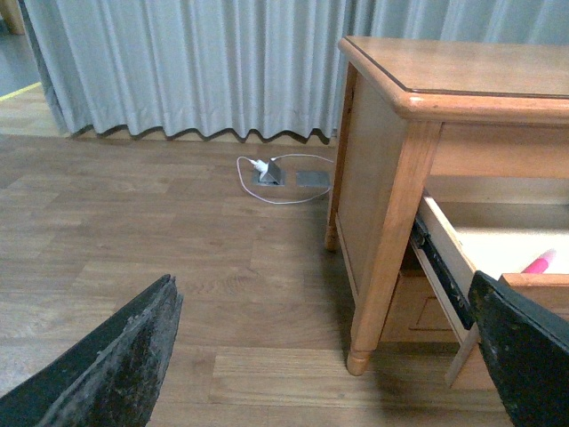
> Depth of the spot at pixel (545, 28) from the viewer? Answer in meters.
1.230 meters
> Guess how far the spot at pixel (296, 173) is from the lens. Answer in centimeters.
136.3 centimeters
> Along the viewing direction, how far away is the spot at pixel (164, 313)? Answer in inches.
3.5 inches
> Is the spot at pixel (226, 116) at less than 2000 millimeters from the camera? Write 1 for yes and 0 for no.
1
